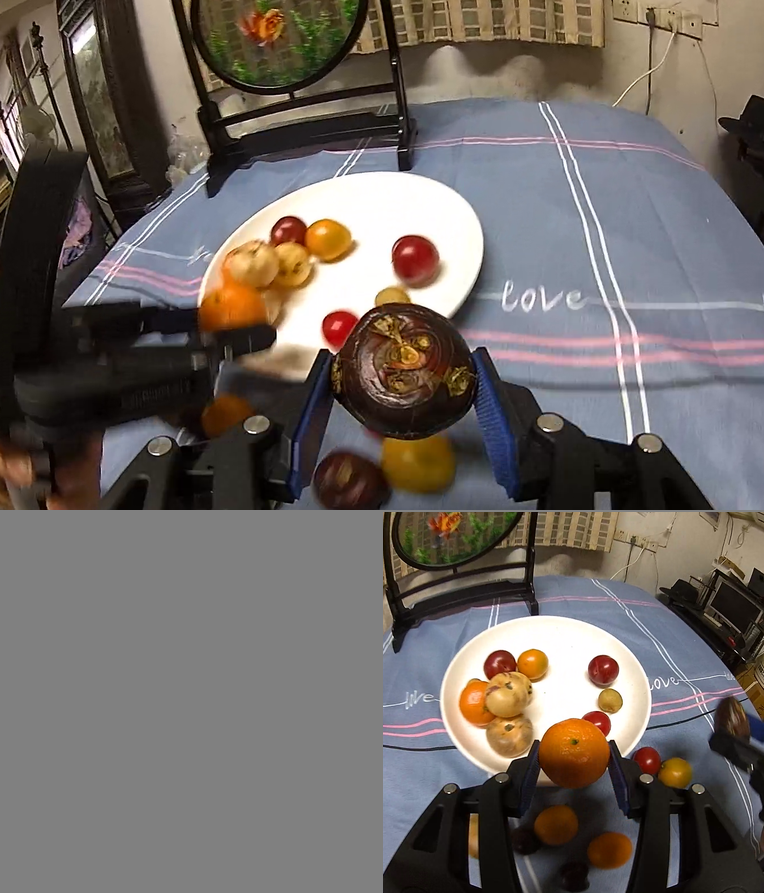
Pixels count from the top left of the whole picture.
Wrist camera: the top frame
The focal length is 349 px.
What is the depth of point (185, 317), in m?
0.18
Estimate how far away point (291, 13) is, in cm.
38.3
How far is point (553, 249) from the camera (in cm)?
28.5
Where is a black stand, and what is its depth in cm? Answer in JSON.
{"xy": [312, 127], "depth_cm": 50.9}
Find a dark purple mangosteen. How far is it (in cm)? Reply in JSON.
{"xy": [405, 373], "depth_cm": 9.9}
